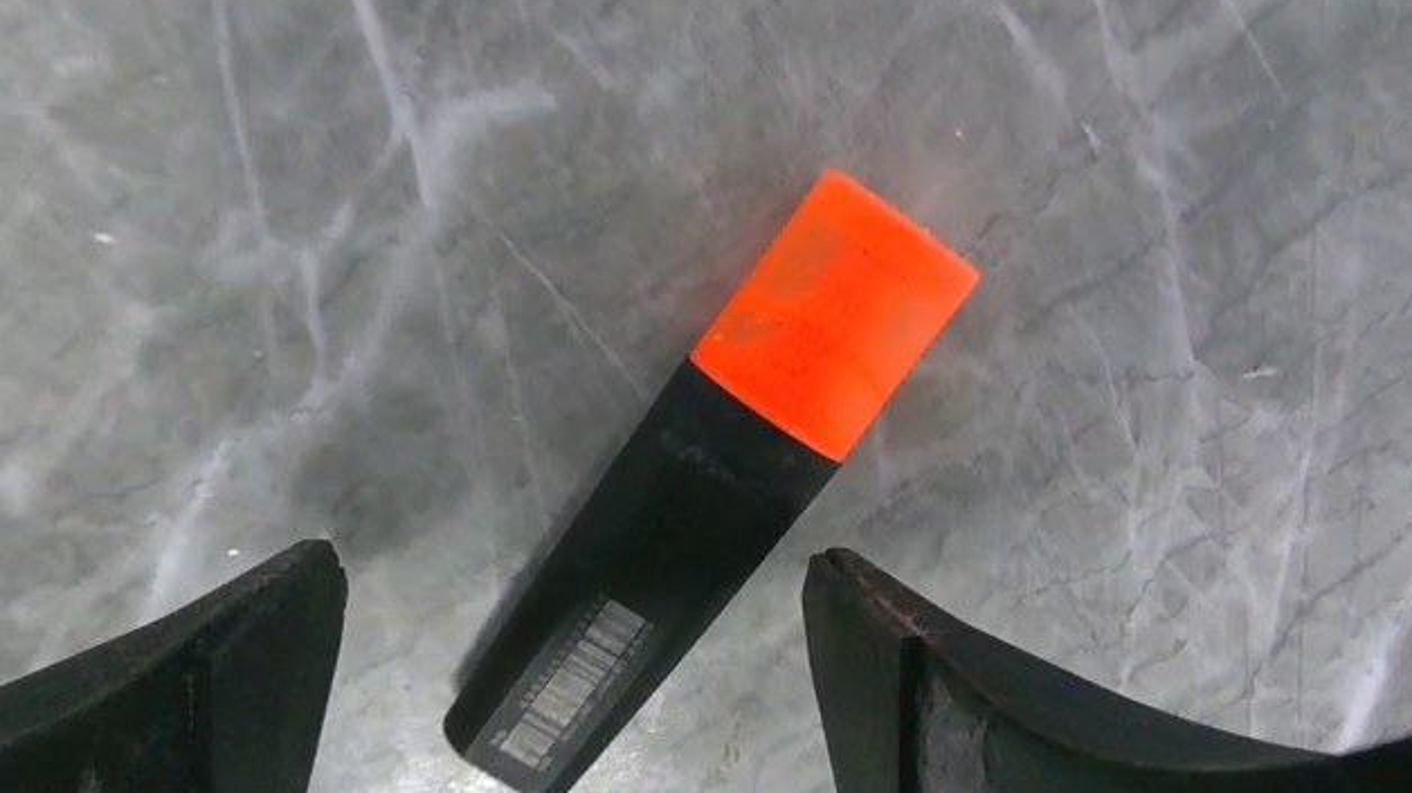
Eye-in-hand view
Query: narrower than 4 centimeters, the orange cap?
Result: yes
